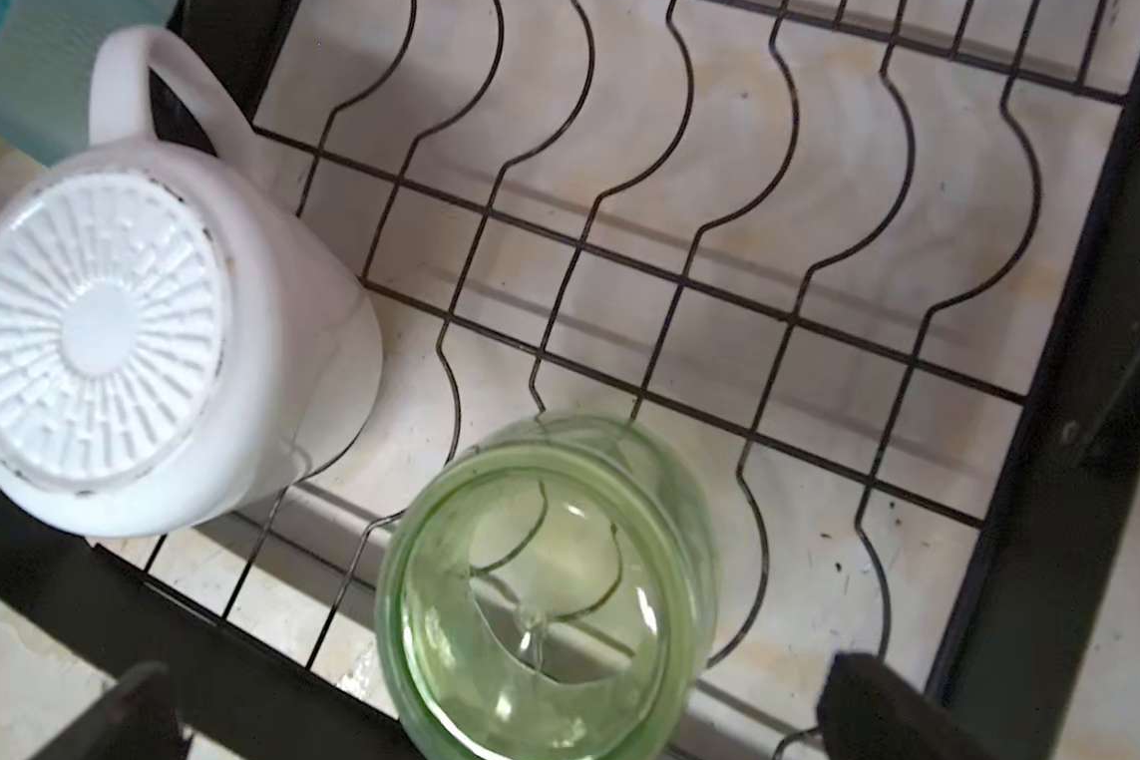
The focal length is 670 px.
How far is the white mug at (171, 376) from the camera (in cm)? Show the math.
Physical span ≈ 9.2 cm
Opposite edges: (36, 180), (255, 497)
Apparent span = √((255 − 36)² + (497 − 180)²) = 385 px
Distance = focal length × physical span ÷ apparent span = 670 × 9.2 ÷ 385 = 16.0 cm
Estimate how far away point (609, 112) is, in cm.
22.9
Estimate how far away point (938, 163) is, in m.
0.206
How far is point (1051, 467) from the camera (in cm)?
17.7
